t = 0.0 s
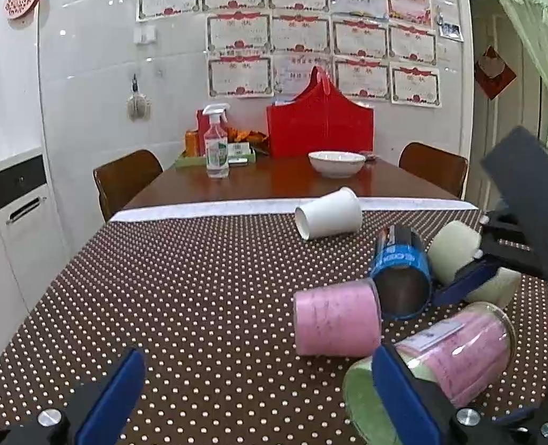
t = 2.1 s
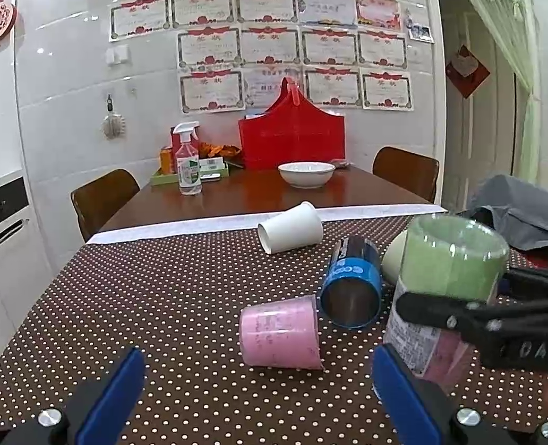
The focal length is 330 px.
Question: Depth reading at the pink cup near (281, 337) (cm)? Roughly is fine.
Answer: 26 centimeters

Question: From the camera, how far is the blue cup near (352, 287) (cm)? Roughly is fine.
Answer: 33 centimeters

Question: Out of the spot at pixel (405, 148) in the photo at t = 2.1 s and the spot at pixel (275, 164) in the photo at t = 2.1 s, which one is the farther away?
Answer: The spot at pixel (405, 148) in the photo at t = 2.1 s

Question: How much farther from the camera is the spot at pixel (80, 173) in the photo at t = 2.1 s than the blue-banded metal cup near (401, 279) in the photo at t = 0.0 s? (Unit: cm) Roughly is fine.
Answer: 105 centimeters

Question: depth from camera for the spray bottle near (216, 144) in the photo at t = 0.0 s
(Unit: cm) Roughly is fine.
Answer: 92 centimeters

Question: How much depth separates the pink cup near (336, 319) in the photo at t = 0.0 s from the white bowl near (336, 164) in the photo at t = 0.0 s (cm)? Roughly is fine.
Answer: 64 centimeters

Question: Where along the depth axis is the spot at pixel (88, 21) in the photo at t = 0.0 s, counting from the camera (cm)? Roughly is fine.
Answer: 114 centimeters

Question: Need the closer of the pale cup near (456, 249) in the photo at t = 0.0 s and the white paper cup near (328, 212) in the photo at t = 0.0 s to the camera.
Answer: The pale cup

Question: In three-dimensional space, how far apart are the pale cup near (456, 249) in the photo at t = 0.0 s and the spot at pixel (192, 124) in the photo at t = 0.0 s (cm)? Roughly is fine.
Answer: 128 centimeters

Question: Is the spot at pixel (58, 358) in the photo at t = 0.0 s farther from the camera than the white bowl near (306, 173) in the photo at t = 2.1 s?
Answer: No

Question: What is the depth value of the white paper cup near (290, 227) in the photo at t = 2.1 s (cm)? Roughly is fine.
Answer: 51 centimeters

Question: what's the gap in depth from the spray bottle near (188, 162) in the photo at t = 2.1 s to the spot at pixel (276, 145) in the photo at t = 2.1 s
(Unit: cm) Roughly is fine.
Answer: 34 centimeters

